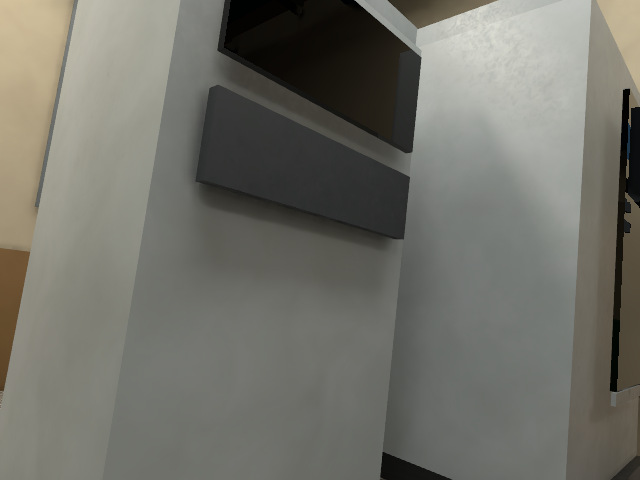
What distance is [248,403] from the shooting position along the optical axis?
4.331 feet

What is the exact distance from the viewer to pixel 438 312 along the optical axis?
7.109 feet

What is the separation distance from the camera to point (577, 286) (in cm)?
180.0

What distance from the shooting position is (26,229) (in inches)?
119.48

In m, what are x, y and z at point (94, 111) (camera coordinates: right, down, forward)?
(-0.725, -0.413, 1.467)

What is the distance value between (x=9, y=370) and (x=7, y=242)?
166.5 centimetres

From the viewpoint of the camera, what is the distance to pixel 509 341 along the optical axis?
192.3 cm

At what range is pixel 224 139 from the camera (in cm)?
117.2

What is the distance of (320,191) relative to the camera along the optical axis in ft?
4.694

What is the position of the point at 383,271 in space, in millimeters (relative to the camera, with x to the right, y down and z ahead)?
(250, 124, 1794)

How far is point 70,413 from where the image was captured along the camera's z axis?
3.959ft

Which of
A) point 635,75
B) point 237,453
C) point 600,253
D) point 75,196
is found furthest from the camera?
point 635,75

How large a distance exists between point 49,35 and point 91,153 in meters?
2.342

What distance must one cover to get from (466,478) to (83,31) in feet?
7.737

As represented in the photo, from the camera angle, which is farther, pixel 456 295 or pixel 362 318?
pixel 456 295

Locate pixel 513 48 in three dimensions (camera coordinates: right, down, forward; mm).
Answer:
(901, -892, 2125)

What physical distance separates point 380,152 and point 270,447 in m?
1.114

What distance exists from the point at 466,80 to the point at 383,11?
666 mm

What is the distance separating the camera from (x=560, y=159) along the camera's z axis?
1.902 m

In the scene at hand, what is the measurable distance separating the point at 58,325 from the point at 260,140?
0.828 meters

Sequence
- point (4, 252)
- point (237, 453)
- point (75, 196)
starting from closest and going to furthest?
point (237, 453)
point (75, 196)
point (4, 252)

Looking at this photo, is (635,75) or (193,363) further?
(635,75)
